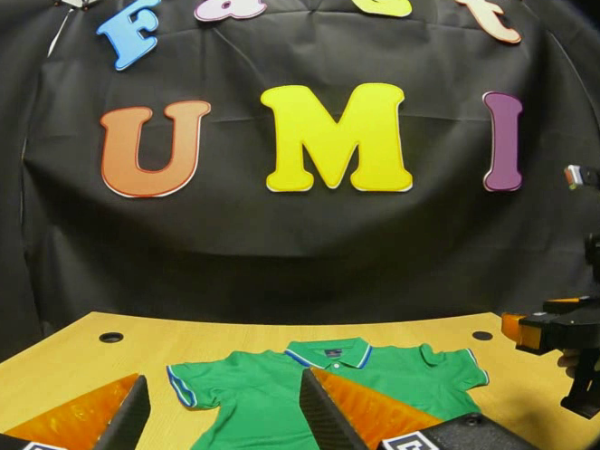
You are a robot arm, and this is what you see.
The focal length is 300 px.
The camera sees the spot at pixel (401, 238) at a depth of 68.2 cm.
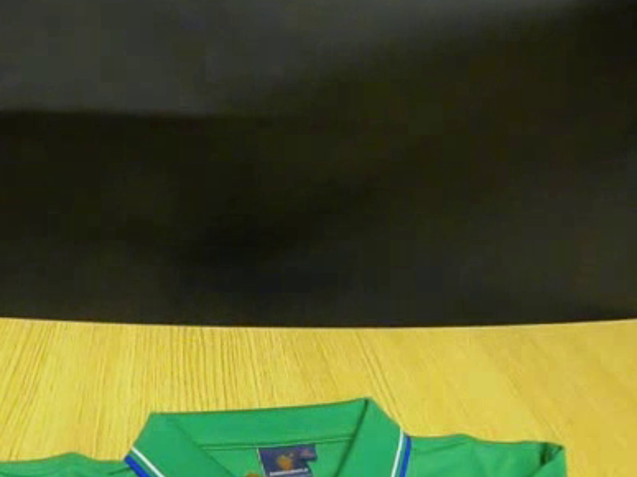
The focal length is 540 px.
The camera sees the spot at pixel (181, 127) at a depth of 31.3 cm.
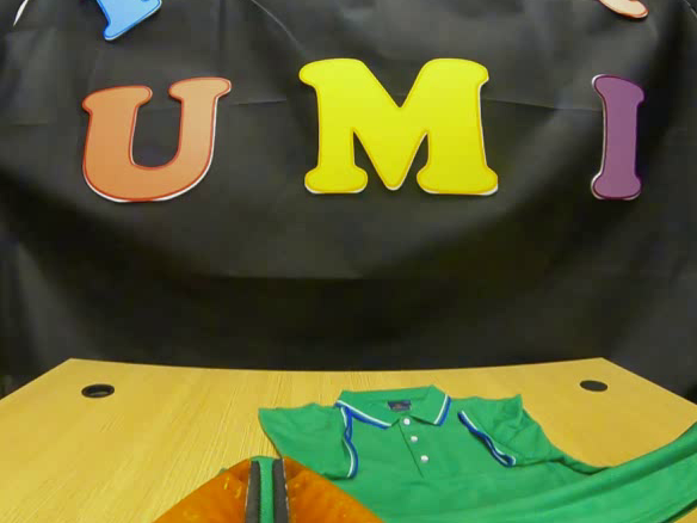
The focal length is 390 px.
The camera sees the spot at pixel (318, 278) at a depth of 64.9 cm.
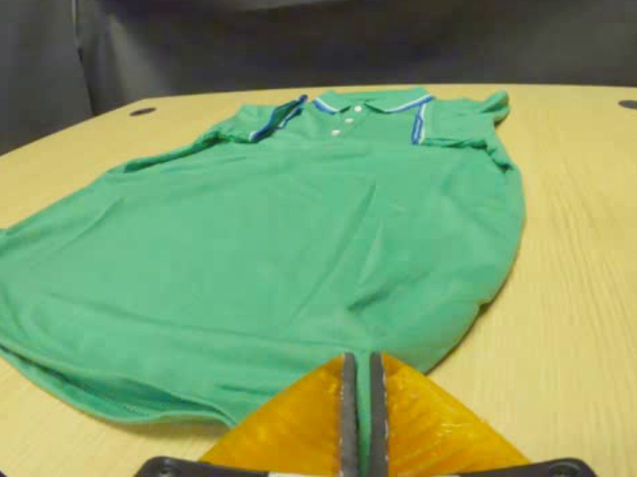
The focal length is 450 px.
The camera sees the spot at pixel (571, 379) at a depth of 15.3 cm.
